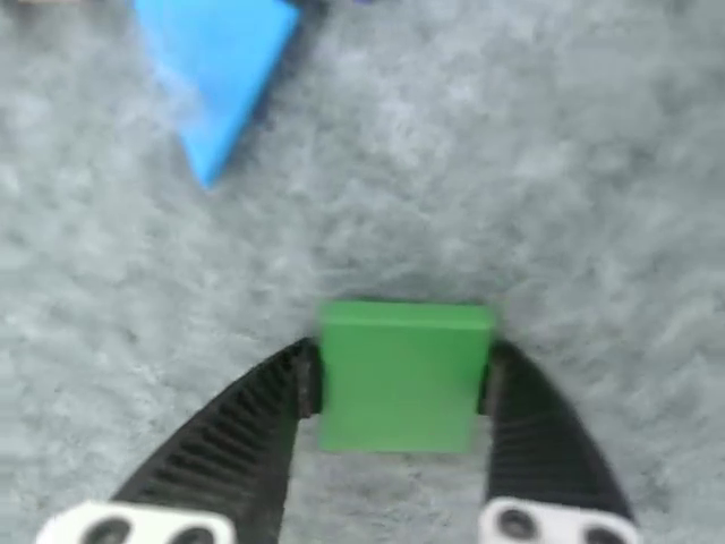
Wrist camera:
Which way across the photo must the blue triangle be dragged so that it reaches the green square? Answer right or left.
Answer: right
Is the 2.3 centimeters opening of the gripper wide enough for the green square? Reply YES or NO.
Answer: NO
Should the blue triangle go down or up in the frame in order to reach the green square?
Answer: down
